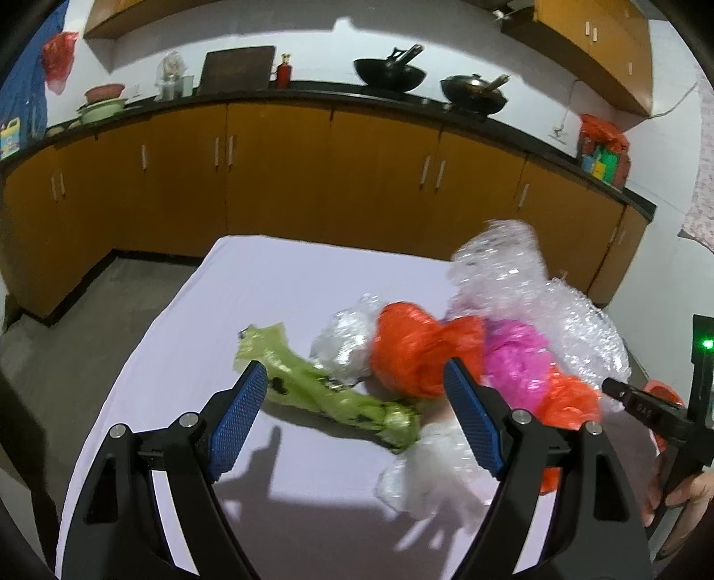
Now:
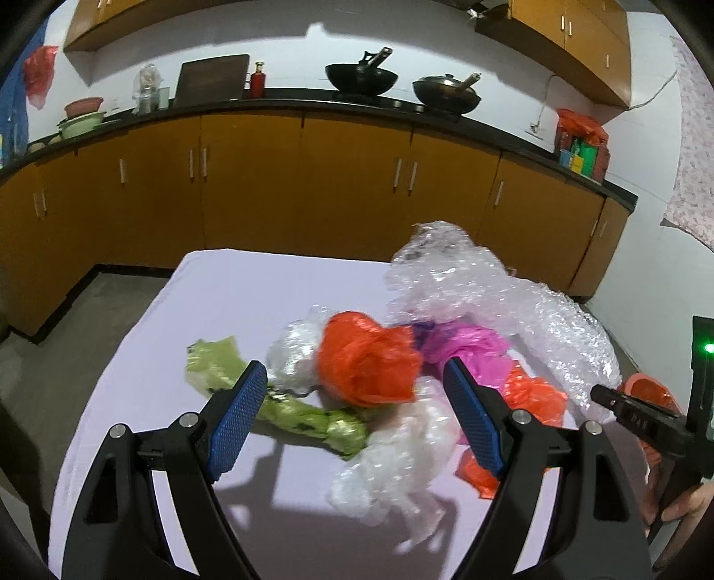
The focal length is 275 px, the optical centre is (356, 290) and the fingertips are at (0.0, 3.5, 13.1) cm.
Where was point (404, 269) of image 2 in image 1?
[470, 265]
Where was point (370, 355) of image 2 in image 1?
[443, 343]
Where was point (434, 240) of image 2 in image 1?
[502, 238]
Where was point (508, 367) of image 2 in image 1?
[547, 364]
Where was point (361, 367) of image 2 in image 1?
[428, 356]
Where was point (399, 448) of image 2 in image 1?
[454, 440]
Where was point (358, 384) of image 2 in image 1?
[422, 374]
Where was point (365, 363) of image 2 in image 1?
[434, 352]
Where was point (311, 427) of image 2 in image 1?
[369, 419]
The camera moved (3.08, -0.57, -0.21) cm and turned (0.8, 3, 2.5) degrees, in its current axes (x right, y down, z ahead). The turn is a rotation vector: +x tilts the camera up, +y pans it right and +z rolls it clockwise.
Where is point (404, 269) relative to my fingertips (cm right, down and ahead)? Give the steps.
In image 1: (470, 265)
Lens distortion: too large to triangulate
Depth ≈ 20.3 cm
Right of the camera = (x - centre x) * depth / focal length = (404 - 356) * 20.3 / 275 = 3.5 cm
Down from the camera = (y - centre y) * depth / focal length = (269 - 290) * 20.3 / 275 = -1.6 cm
From the fingertips = (right, down, depth) - fingertips = (3.5, -1.6, 20.3) - (0.0, 3.5, 13.1) = (3.5, -5.1, 7.2) cm
Between the fingers? no
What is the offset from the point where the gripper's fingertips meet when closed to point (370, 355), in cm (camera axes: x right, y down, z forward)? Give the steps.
In image 1: (443, 343)
Lens distortion: small
With the camera's turn undone = (443, 343) rotated by (-0.8, -3, -2.5) degrees = (430, 343)
Disparity in x = 430 - 370 = 60 px
Pixels from centre = 430 - 356 = 74 px
Depth = (focal length * move right - pixels from centre * move ahead) / disparity = (275 * 3.08 - 74 * (-0.21)) / 60 = (847 - (-15.54)) / 60 = 862.54 / 60 = 14.4 cm
Right of the camera = (x - centre x) * depth / focal length = (370 - 356) * 14.4 / 275 = 0.7 cm
Down from the camera = (y - centre y) * depth / focal length = (355 - 290) * 14.4 / 275 = 3.4 cm
From the fingertips = (right, down, depth) - fingertips = (0.7, 3.4, 14.4) - (0.0, 3.5, 13.1) = (0.7, -0.1, 1.3) cm
Between the fingers? maybe
